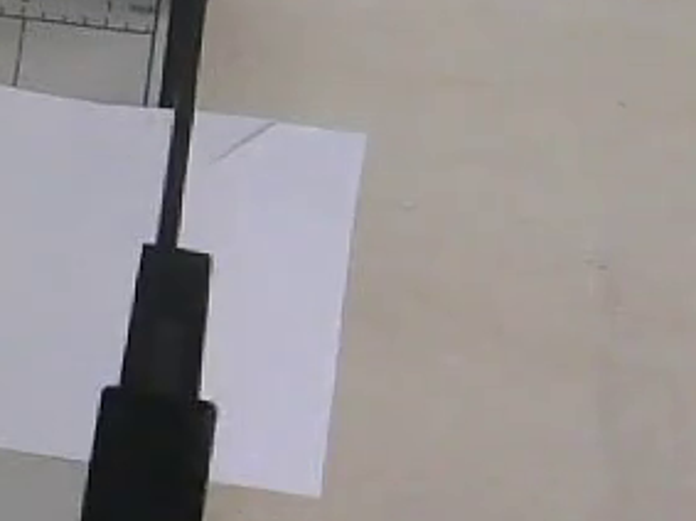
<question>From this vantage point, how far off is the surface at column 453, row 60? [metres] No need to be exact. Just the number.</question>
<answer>0.42</answer>
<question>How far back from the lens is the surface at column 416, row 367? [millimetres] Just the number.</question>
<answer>386</answer>
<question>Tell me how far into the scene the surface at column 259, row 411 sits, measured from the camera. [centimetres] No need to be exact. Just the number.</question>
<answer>34</answer>
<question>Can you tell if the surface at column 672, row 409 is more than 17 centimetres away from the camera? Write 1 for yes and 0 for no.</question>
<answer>1</answer>
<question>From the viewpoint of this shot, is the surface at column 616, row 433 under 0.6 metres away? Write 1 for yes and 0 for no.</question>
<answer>1</answer>
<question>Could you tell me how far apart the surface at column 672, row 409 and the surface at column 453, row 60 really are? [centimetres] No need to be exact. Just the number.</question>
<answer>13</answer>
